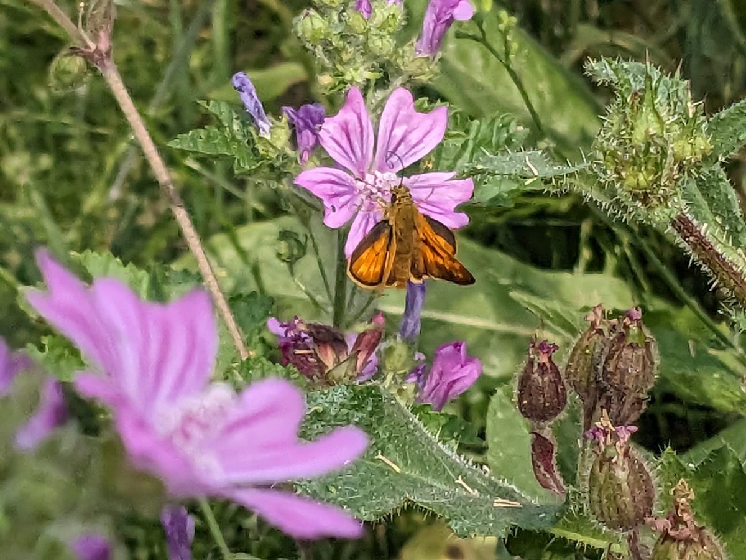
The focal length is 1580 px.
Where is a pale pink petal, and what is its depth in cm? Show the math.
Location: (290, 458)
Edge pixels: (222, 469), (367, 443)
Apparent span = sqrt((367 - 222)^2 + (469 - 443)^2) = 147 px
Actual span: about 1.4 cm
Distance = focal length * actual span / apparent span = 1580 * 1.4 / 147 = 15.0 cm
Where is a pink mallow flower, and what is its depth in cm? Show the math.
Location: (191, 406)
Edge pixels: (36, 259), (359, 534)
Apparent span = sqrt((359 - 36)^2 + (534 - 259)^2) = 424 px
Actual span: about 4.0 cm
Distance = focal length * actual span / apparent span = 1580 * 4.0 / 424 = 14.9 cm
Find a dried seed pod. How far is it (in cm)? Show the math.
Location: (626, 369)
Edge pixels: (619, 425), (635, 308)
Apparent span = sqrt((635 - 619)^2 + (425 - 308)^2) = 118 px
Actual span: about 1.7 cm
Distance = focal length * actual span / apparent span = 1580 * 1.7 / 118 = 22.8 cm
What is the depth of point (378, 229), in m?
0.26
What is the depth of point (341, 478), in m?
0.22
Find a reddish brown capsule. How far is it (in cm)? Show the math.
Location: (541, 384)
Edge pixels: (541, 421), (542, 340)
Apparent span = sqrt((542 - 541)^2 + (421 - 340)^2) = 81 px
Actual span: about 1.2 cm
Distance = focal length * actual span / apparent span = 1580 * 1.2 / 81 = 23.4 cm
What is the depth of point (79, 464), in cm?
15.1
